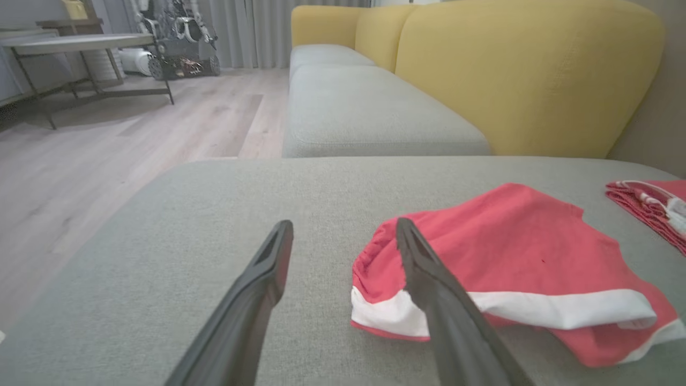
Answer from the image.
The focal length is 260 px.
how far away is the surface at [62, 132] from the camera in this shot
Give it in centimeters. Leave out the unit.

144.5

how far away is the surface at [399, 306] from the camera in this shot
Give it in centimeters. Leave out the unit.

19.4

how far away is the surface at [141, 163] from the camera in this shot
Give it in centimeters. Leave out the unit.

118.6

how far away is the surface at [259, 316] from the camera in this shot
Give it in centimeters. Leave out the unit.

7.1

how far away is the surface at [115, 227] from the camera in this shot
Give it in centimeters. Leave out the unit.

32.1

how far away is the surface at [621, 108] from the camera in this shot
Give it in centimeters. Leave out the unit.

61.0

